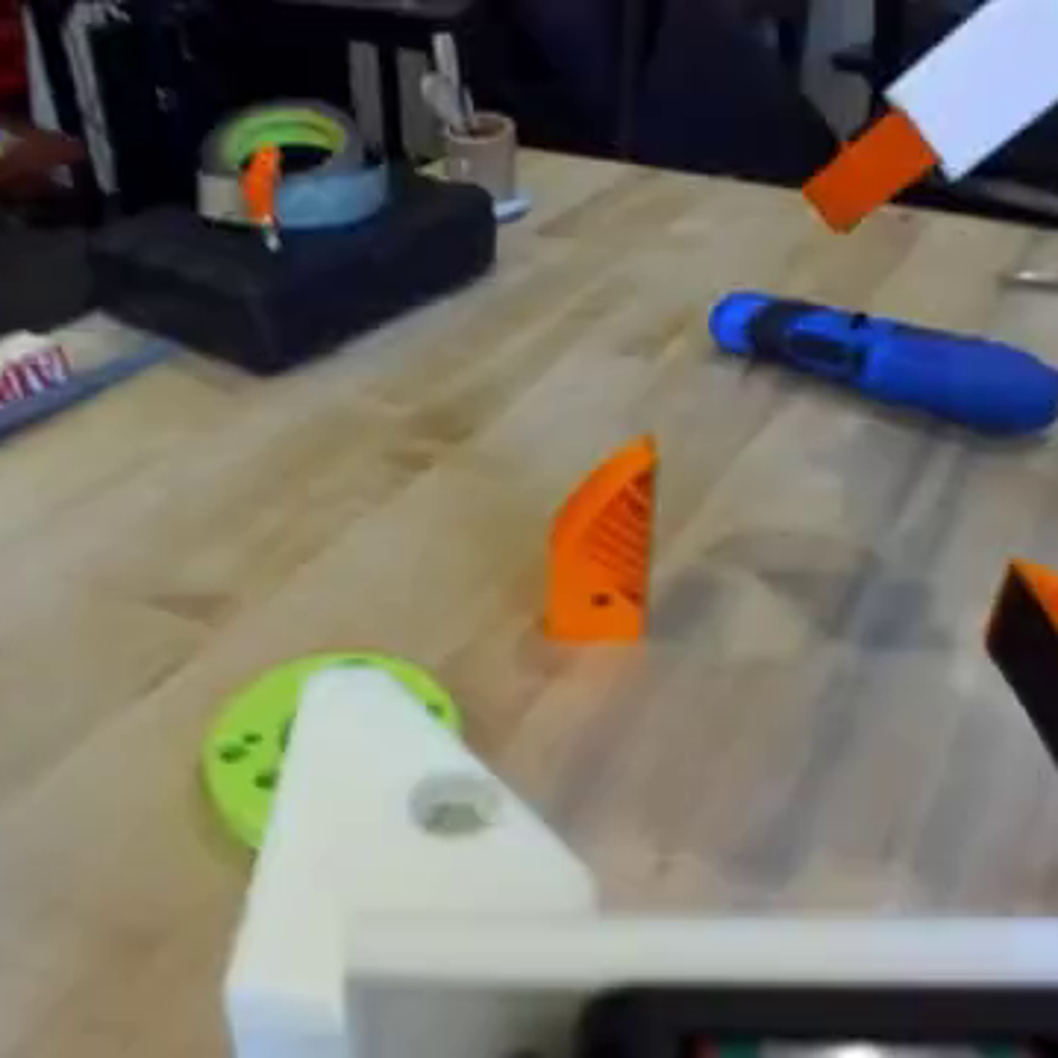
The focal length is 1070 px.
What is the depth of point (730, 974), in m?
0.085
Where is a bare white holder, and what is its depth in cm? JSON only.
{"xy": [386, 853], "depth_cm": 10.1}
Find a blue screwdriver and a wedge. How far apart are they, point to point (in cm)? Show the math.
Blue screwdriver: at (894, 360), depth: about 59.4 cm
Wedge: at (603, 545), depth: about 42.2 cm
Offset in the image plane: about 20.0 cm
Depth offset = 59.4 - 42.2 = 17.2 cm
Distance = sqrt(offset in the image plane^2 + depth offset^2) = sqrt(20.0^2 + 17.2^2) = 26.4 cm
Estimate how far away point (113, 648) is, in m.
0.444
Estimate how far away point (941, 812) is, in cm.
37.5
